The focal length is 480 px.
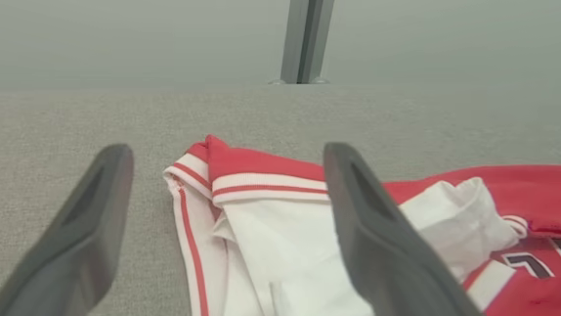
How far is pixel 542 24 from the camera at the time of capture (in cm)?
82.2

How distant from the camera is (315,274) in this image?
0.673 ft

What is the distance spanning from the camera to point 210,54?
0.708 meters

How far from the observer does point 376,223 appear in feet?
0.276

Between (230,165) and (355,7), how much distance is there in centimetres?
55.4

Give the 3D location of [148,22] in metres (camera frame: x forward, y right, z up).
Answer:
(0.658, -0.188, 0.192)

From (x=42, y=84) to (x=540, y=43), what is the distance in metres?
0.814

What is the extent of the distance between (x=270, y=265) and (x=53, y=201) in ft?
0.446

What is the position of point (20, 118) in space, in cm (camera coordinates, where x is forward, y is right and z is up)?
(34.8, -19.8, 2.9)

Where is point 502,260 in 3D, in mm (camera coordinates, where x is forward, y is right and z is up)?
(265, 116, -54)

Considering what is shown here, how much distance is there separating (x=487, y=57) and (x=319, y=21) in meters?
0.310

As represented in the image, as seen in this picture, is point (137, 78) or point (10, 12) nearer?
point (10, 12)

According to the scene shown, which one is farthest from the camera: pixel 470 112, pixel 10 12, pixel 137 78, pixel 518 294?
pixel 137 78

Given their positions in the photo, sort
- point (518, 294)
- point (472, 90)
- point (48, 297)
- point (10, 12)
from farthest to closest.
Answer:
point (10, 12) > point (472, 90) > point (518, 294) > point (48, 297)

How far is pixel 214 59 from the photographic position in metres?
0.714

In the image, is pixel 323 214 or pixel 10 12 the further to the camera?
pixel 10 12

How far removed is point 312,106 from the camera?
41.7 cm

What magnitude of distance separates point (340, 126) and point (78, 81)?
45.7 cm

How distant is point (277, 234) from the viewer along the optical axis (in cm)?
23.0

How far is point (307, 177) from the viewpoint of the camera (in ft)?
0.836

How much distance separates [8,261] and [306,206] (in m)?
0.149

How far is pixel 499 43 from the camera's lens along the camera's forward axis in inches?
32.44
